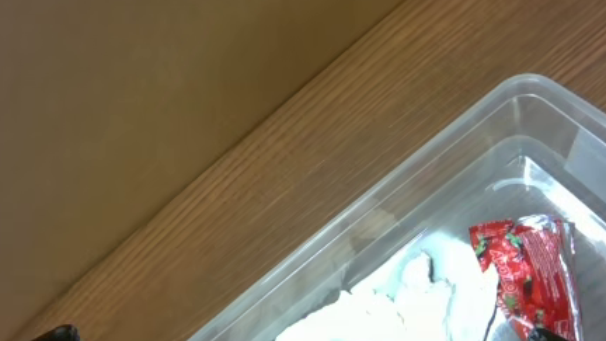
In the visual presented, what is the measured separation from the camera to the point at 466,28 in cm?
41.5

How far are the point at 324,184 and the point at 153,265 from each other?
0.659 ft

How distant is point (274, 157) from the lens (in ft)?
1.489

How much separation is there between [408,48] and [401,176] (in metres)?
0.194

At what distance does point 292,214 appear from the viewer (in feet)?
1.386

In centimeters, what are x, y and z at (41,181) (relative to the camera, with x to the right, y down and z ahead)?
(-22.3, 1.0, 38.4)

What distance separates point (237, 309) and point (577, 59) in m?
0.325

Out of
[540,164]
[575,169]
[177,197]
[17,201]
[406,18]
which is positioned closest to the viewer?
[575,169]

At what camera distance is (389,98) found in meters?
0.423

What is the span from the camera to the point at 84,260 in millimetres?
485

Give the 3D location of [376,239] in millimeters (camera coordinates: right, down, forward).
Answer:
(60, 56, 367)

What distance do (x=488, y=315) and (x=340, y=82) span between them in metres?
0.251

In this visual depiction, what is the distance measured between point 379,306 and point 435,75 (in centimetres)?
21.0

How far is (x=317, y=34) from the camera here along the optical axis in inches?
16.73

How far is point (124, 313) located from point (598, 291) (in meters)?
0.420

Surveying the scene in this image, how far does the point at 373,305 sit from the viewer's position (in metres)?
0.349

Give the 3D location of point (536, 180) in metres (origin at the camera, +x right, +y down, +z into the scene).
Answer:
(0.175, 0.007, 0.339)

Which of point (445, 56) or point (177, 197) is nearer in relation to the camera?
point (445, 56)

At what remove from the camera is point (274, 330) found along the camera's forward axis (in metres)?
0.370

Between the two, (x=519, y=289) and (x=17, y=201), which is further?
(x=17, y=201)

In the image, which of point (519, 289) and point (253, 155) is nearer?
point (519, 289)

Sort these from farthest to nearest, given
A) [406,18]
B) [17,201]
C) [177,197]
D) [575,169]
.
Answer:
[177,197]
[406,18]
[17,201]
[575,169]

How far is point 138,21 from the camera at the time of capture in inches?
12.95
